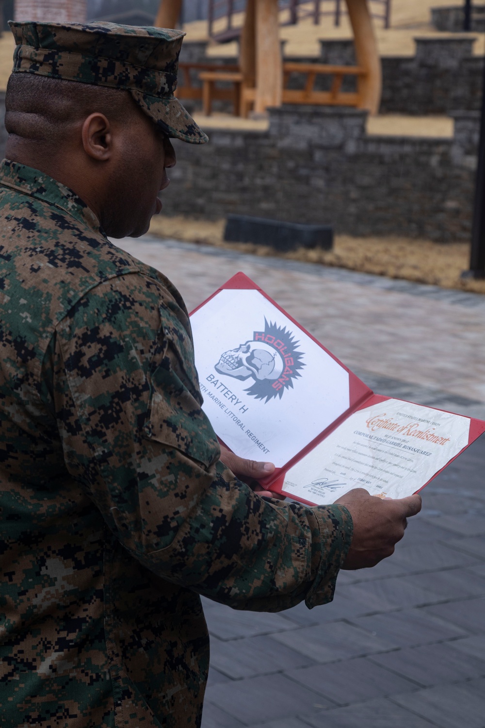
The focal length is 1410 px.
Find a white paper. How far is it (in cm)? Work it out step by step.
Position in the image: (380, 453)
Opposite edges: (282, 486), (469, 423)
Size in pixels = sqrt((469 - 282)**2 + (486 - 423)**2) = 197 px
Actual size ~ 25.7 cm
Depth = focal length * actual size / size in pixels = 1410 * 25.7 / 197 = 183.9 cm
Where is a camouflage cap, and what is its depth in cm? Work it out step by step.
Position in the image: (111, 65)
Opposite edges: (9, 24), (206, 136)
Size in pixels = sqrt((206 - 9)**2 + (136 - 24)**2) = 227 px
Actual size ~ 25.6 cm
Depth = focal length * actual size / size in pixels = 1410 * 25.6 / 227 = 159.0 cm
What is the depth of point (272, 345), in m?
1.962
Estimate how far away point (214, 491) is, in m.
1.575
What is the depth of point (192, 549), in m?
1.565
